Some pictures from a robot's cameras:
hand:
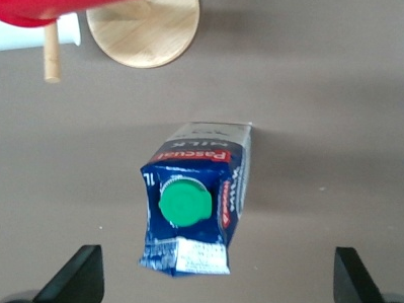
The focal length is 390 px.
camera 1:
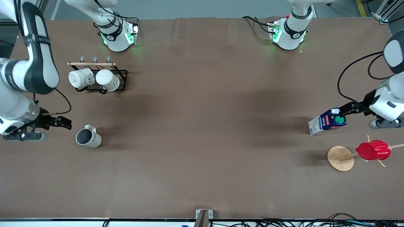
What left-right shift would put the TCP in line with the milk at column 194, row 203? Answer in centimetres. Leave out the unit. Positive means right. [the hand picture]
-2.3
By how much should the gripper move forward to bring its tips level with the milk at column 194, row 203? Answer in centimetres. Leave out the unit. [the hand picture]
10.2
